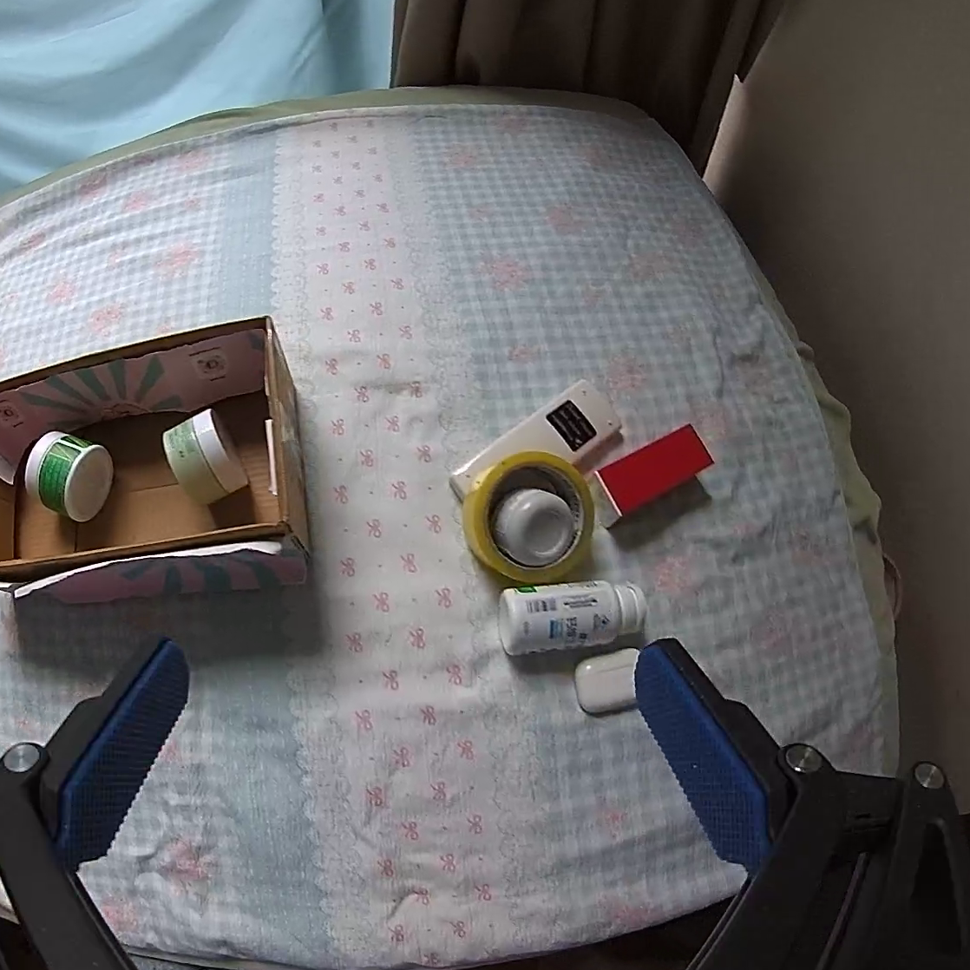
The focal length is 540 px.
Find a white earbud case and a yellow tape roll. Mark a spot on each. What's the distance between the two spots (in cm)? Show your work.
White earbud case: at (606, 679), depth ≈ 35.4 cm
Yellow tape roll: at (528, 522), depth ≈ 37.8 cm
Gap across the image ≈ 13.0 cm
Depth gap = 37.8 − 35.4 = 2.4 cm
Total distance = √(gap across the image² + depth gap²) = √(13.0² + 2.4²) = 13.2 cm
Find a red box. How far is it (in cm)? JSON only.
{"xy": [653, 475], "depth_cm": 38.6}
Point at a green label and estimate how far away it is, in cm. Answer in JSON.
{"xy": [58, 471], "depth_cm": 36.8}
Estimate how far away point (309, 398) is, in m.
0.470
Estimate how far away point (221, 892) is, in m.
0.315
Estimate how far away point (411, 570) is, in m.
0.415
